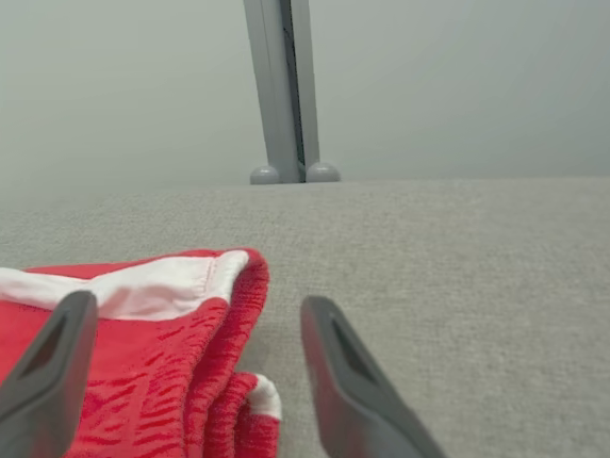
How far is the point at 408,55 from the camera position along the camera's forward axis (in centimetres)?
56.5

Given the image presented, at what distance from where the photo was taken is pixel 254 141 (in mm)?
632

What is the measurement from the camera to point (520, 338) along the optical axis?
21.0 cm

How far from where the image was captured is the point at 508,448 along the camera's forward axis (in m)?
0.169

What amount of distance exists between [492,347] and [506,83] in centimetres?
42.0

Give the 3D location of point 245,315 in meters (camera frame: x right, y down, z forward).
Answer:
(-0.021, 0.031, 0.185)

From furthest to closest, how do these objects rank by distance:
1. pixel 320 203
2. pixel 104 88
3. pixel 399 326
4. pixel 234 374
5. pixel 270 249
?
pixel 104 88
pixel 320 203
pixel 270 249
pixel 399 326
pixel 234 374

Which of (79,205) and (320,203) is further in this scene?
(79,205)

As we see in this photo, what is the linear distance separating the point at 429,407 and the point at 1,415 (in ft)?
0.489

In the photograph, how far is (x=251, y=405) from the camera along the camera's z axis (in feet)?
0.551

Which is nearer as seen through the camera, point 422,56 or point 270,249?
point 270,249

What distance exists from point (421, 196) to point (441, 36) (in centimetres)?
28.1

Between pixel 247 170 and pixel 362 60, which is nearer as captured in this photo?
pixel 362 60

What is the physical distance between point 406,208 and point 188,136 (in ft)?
1.306

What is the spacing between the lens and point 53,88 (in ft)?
2.085

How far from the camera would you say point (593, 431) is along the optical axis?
0.173 m

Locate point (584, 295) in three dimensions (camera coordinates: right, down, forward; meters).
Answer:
(0.111, 0.028, 0.231)

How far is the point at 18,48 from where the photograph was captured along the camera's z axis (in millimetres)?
614

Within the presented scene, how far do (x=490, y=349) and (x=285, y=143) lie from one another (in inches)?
18.16

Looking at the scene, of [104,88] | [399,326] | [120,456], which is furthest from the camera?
[104,88]

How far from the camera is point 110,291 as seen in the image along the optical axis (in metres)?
0.192

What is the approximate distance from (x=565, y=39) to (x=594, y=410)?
446 millimetres

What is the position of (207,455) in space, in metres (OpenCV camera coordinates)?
(-0.027, 0.064, 0.140)
